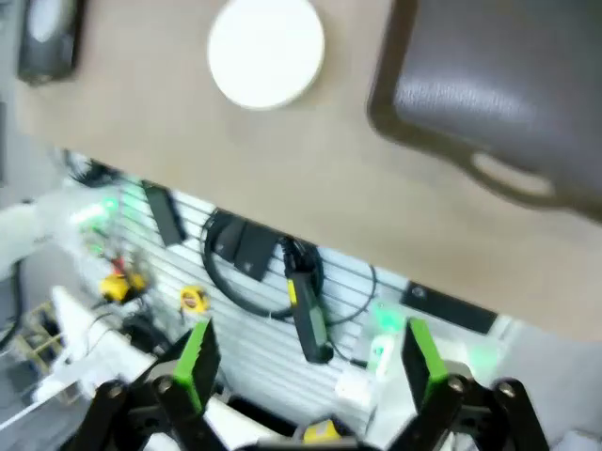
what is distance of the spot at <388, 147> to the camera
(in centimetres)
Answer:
About 30.4 centimetres.
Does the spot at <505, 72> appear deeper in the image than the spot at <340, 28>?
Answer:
No.
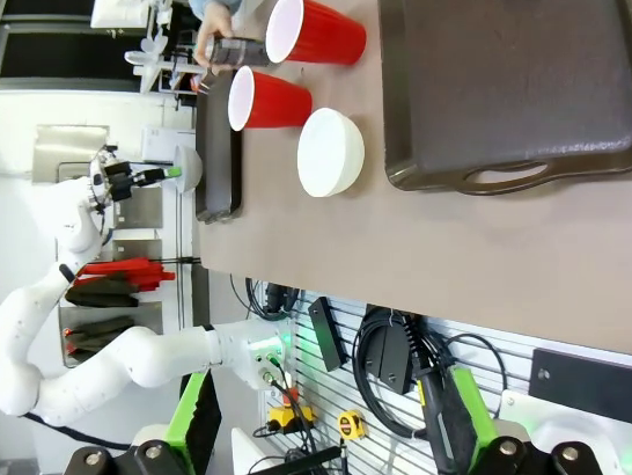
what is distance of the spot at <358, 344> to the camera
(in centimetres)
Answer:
About 73.6 centimetres.
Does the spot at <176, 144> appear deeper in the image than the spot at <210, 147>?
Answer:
Yes.
